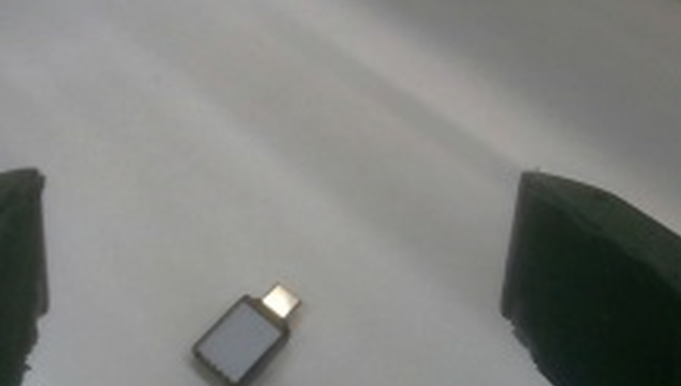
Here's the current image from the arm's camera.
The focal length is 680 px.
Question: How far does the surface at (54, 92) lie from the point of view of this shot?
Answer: Around 19.6 cm

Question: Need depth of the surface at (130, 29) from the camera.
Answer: Around 21.6 cm

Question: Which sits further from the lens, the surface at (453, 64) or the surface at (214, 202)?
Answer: The surface at (453, 64)

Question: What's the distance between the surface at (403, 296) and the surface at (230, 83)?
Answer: Around 8.3 cm

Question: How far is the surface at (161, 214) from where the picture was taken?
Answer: Around 17.8 cm

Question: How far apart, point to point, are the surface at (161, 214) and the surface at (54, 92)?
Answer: Around 5.7 cm

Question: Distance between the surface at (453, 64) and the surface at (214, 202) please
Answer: Around 9.1 cm

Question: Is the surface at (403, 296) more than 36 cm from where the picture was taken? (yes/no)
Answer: No

